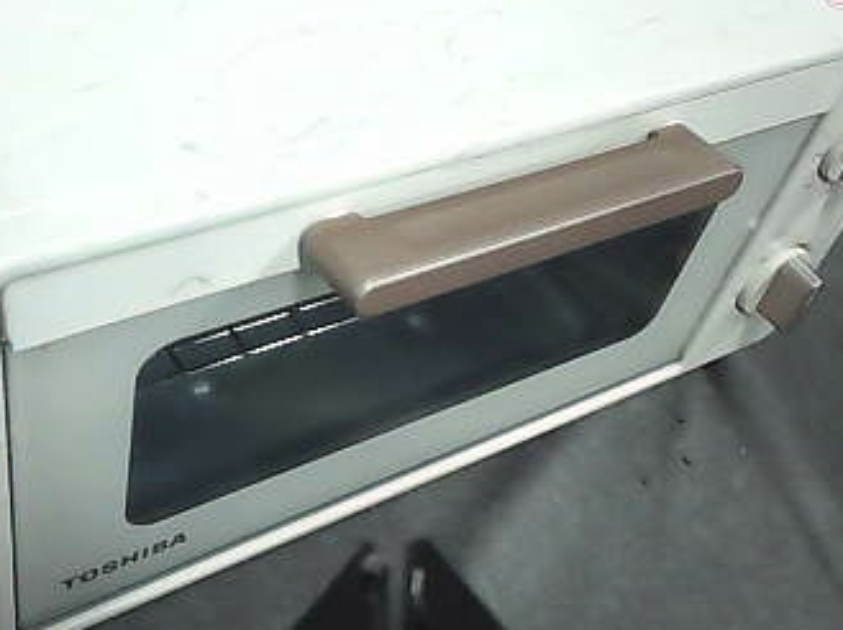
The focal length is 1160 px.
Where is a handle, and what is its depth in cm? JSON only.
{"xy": [393, 259], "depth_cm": 28.7}
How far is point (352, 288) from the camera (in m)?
0.281
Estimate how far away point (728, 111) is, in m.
0.370
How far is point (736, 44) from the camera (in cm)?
36.8
